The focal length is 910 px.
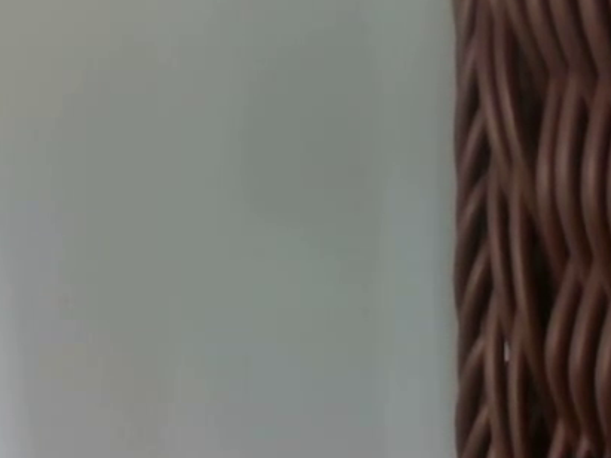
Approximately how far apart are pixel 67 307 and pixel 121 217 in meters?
0.028

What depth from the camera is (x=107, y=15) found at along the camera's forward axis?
0.237 meters

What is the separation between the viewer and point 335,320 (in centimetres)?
26.6

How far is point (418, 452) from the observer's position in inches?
11.01

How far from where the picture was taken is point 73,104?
236 mm

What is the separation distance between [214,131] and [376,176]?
0.164 feet

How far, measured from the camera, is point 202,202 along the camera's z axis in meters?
0.250

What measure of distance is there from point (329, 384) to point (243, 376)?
2.7 centimetres

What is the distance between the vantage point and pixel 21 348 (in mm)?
237

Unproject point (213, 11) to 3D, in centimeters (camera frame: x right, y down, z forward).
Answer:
(-2.5, -5.8, 24.6)

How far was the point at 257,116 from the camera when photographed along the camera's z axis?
9.96 inches

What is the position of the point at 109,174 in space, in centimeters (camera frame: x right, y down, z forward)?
(-5.2, -1.4, 24.1)

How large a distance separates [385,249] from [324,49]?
60mm

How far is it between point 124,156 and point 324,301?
71 mm

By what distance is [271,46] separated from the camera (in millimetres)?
253

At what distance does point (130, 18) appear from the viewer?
23.9cm

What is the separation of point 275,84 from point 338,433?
4.09 inches

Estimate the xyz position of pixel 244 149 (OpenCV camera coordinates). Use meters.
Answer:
(-0.017, -0.022, 0.252)
